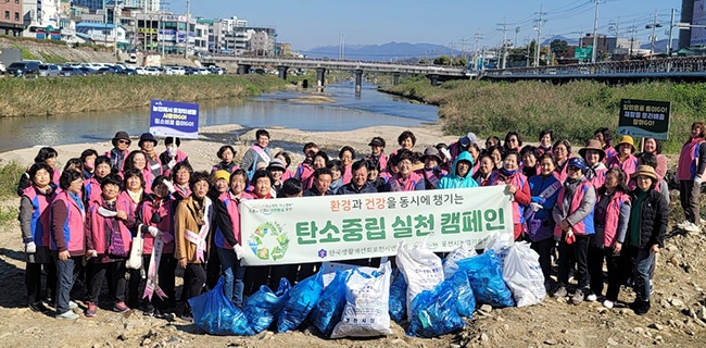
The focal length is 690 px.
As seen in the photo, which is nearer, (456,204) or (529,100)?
(456,204)

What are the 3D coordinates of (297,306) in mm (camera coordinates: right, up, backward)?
(-506, -1193, -6254)

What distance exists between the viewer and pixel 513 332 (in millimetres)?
6402

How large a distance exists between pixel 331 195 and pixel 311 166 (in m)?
1.65

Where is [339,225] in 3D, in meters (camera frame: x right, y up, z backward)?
(-0.13, -0.51, -6.86)

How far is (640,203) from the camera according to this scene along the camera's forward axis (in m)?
7.00

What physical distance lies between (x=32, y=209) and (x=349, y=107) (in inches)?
2078

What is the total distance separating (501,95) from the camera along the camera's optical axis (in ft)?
151

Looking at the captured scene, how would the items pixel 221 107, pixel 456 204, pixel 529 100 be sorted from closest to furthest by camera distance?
pixel 456 204 → pixel 529 100 → pixel 221 107

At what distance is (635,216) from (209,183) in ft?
14.1

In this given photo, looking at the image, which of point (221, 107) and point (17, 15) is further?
point (17, 15)

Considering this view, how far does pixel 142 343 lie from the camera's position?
6094 millimetres

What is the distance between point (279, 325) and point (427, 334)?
1.36m

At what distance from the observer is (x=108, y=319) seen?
6.79 m

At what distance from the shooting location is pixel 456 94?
61594mm

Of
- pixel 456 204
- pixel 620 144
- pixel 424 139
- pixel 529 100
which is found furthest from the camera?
pixel 529 100

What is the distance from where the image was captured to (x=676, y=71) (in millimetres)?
39438

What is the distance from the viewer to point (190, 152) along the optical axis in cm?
2144

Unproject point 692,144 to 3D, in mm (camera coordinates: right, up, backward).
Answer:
(4813, 424, -9812)

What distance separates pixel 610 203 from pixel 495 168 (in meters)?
1.69

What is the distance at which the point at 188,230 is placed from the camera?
6.52 meters

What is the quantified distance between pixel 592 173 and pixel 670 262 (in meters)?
2.22

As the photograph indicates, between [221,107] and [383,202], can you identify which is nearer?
[383,202]
